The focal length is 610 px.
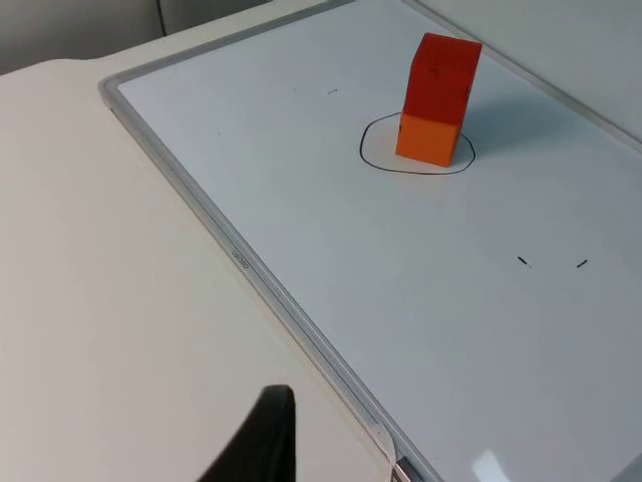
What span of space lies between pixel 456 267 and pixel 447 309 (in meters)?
0.042

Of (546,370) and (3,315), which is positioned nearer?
(546,370)

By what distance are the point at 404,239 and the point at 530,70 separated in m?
0.315

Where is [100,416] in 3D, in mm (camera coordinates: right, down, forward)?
(-148, 109, 411)

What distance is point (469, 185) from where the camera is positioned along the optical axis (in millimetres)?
554

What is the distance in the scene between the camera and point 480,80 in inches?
26.05

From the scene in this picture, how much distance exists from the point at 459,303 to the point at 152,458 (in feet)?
0.796

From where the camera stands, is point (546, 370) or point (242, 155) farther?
point (242, 155)

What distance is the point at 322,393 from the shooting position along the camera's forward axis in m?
0.423

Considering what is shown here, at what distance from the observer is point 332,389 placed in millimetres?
424

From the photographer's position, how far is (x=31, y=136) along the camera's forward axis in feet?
1.976

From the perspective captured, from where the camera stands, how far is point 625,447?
1.301 ft

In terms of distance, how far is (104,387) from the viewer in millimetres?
425

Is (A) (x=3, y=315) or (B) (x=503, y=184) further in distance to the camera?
(B) (x=503, y=184)

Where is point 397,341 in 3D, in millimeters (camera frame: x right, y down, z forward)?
(53, 65, 447)

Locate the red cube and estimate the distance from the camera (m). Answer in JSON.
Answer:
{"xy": [441, 78], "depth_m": 0.500}

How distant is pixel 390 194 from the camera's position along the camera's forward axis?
1.786ft

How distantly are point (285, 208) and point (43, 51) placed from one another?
0.401 meters
